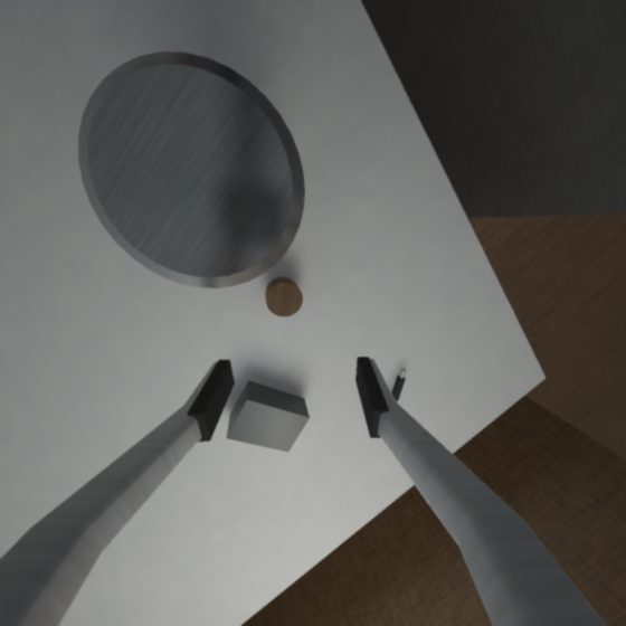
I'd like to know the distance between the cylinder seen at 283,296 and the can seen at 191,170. Straight line: 13.5 cm.
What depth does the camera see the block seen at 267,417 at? It's roughly 21.6 cm from the lens.
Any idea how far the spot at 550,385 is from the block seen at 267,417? Looks like 189.5 cm.
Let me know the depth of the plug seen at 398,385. 26.3 cm or so.
